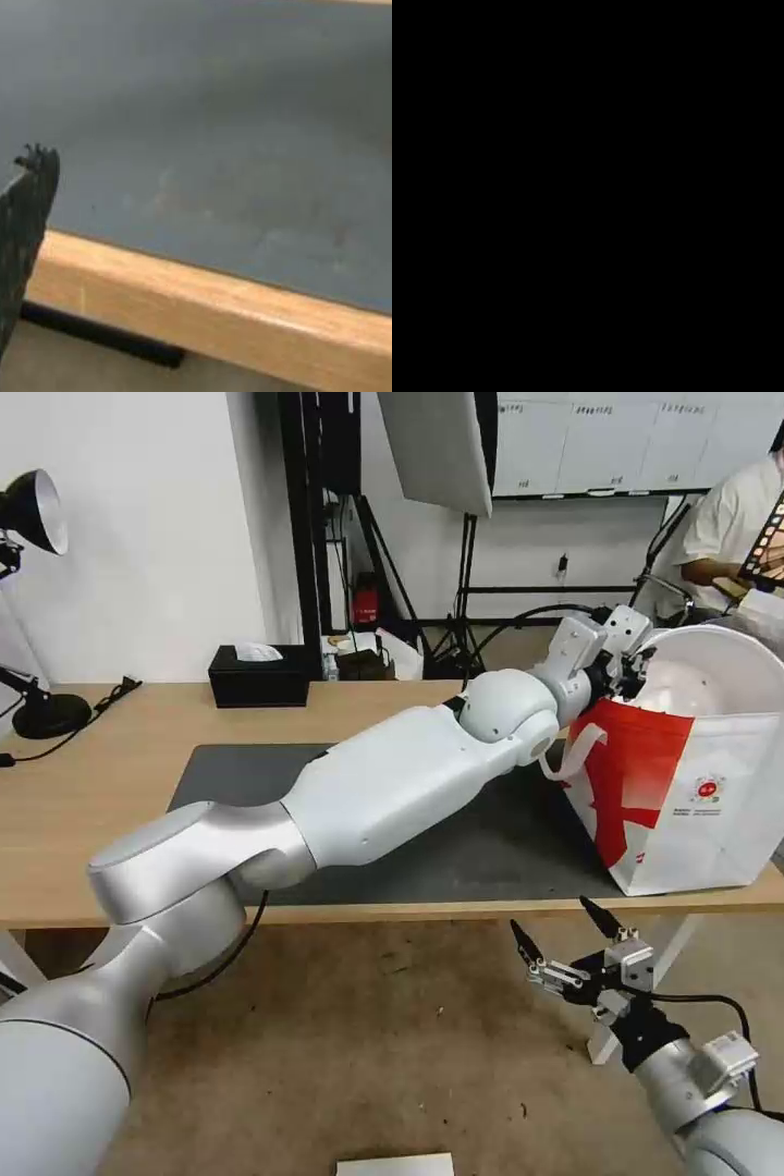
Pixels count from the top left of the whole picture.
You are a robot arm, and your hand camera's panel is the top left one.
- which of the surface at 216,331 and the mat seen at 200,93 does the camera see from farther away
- The mat seen at 200,93.
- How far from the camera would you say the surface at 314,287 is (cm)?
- ~24.2 cm.
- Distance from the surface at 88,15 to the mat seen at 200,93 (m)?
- ~0.227 m.
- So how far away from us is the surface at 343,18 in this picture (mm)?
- ~513 mm.
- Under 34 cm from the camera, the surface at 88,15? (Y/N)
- N.
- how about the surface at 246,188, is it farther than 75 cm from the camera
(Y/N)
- N.
